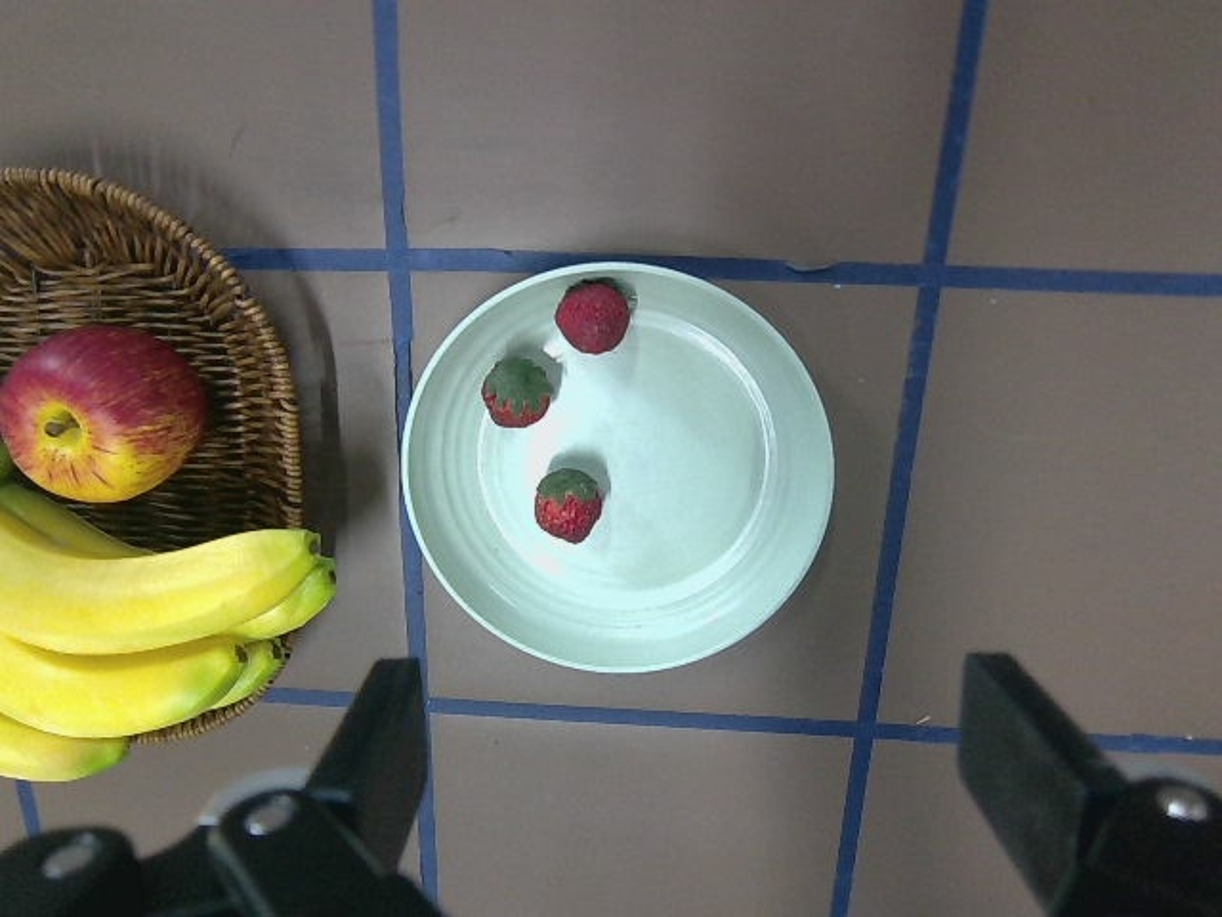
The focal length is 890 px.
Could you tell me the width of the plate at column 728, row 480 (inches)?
About 7.7 inches.
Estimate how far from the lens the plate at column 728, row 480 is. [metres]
About 0.421 metres.
